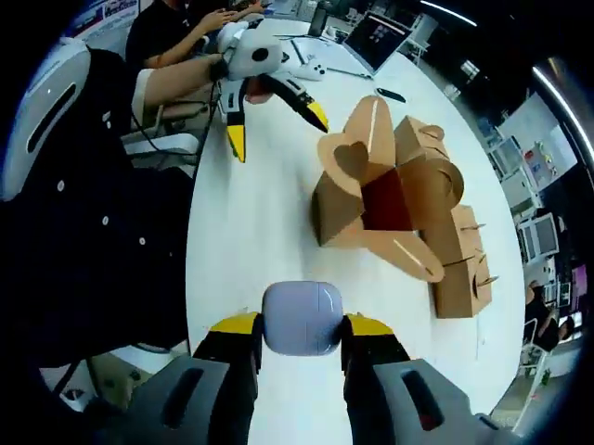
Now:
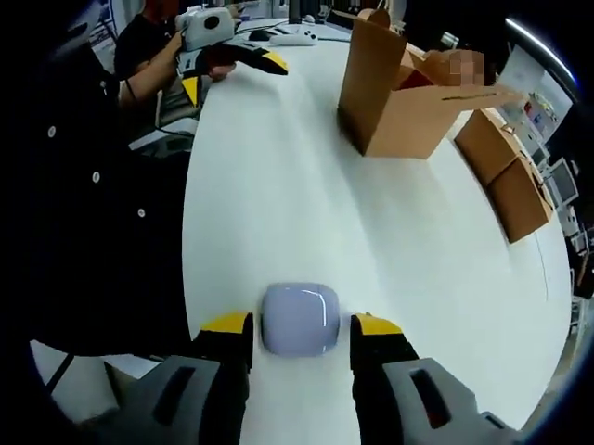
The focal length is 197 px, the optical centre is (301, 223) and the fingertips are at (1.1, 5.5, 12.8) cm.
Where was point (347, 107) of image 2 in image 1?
[320, 196]
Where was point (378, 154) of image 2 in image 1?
[332, 247]
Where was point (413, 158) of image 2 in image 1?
[363, 248]
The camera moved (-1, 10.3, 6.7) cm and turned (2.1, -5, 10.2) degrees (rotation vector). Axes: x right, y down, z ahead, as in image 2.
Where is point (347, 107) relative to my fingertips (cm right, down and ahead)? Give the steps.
Same point in image 1: (320, 196)
Lens distortion: too large to triangulate
Depth by eye ~ 19.4 cm
Right of the camera ~ 5.3 cm
Down from the camera ~ -13.4 cm
Offset = (right, down, depth) - fingertips = (5.3, -13.4, 19.4) - (1.1, 5.5, 12.8) = (4.2, -18.9, 6.6) cm
Between the fingers? no
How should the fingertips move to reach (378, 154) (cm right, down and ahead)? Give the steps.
Same point in image 1: (332, 247)
Lens distortion: too large to triangulate
Depth by eye ~ 18.5 cm
Right of the camera ~ 8.0 cm
Down from the camera ~ -7.2 cm
Offset = (right, down, depth) - fingertips = (8.0, -7.2, 18.5) - (1.1, 5.5, 12.8) = (6.9, -12.7, 5.7) cm
Between the fingers? no
